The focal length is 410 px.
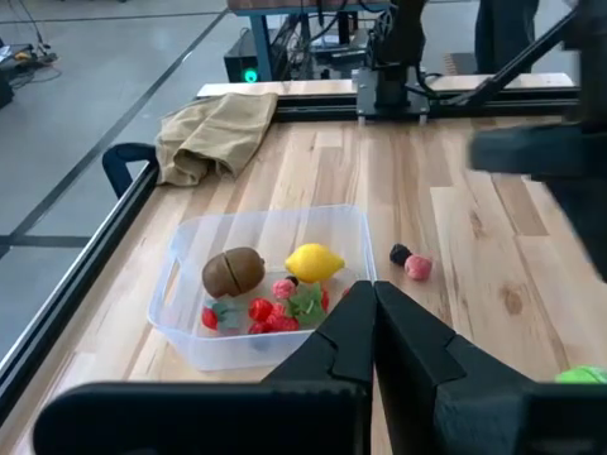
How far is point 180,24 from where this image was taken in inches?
170.05

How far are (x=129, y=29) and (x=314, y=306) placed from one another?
4.79m

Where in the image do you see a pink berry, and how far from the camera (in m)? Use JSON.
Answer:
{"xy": [415, 267], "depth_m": 0.446}

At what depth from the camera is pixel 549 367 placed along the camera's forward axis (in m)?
0.34

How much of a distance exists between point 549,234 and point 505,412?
0.53 meters

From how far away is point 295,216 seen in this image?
1.715ft

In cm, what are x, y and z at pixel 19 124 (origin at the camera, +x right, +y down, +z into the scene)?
(-189.6, -69.2, 292.3)

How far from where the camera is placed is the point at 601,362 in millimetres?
337

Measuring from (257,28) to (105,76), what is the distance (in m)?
2.13

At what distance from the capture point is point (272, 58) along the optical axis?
2003 millimetres

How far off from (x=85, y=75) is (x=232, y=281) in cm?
373.9

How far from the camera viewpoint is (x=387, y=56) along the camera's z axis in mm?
680

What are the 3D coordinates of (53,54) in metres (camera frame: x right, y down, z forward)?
(-2.194, -1.525, 3.822)

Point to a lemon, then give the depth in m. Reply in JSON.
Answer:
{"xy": [315, 264], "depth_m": 0.427}

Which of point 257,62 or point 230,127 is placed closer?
point 230,127

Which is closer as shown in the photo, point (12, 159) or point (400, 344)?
point (400, 344)

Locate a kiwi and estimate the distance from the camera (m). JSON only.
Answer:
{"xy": [234, 268], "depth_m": 0.434}

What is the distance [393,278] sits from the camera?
46.1cm

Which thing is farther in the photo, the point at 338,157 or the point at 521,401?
the point at 338,157

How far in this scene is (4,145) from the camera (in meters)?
2.71
